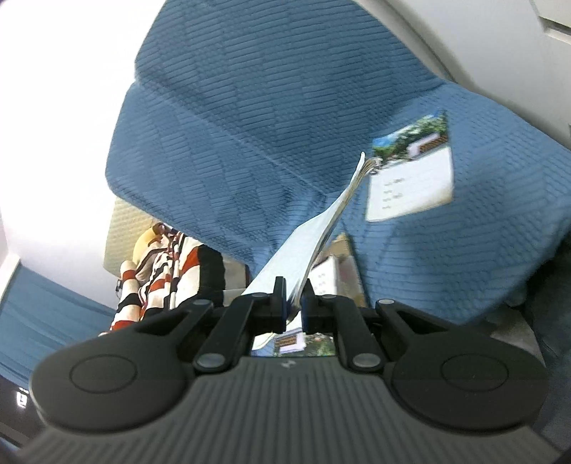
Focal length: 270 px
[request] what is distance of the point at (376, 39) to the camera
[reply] 36.1 cm
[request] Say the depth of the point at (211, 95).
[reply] 42.1 cm
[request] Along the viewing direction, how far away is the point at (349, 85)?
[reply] 42.2 cm
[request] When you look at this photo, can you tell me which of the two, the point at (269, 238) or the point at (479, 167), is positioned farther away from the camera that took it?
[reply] the point at (269, 238)
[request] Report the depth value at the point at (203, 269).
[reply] 71.3 cm
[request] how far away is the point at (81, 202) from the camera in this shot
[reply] 160.6 cm
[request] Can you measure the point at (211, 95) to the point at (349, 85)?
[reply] 24.8 cm
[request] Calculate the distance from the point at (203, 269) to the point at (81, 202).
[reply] 169.4 cm
